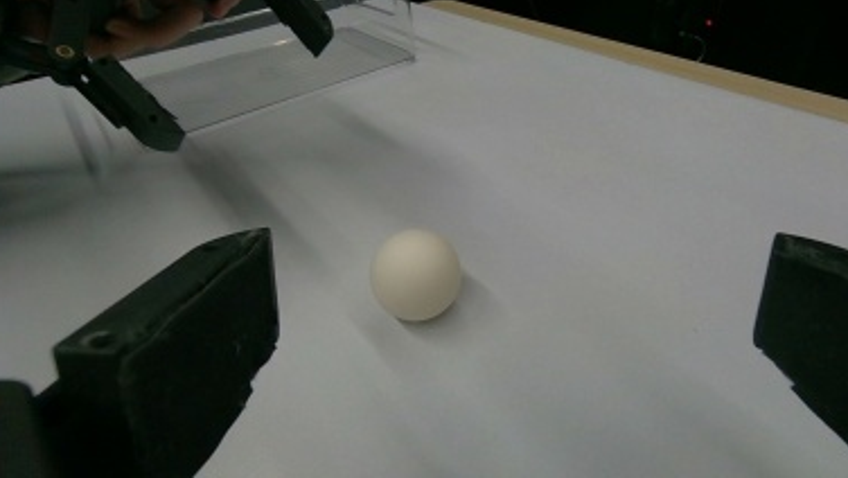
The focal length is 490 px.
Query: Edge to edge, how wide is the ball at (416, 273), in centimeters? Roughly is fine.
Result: Close to 4 cm.
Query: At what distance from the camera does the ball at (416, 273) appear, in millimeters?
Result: About 199 mm from the camera.
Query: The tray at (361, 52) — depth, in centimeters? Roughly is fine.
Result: I'd estimate 49 cm.
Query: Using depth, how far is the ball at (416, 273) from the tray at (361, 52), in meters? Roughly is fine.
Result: They're about 0.36 m apart.
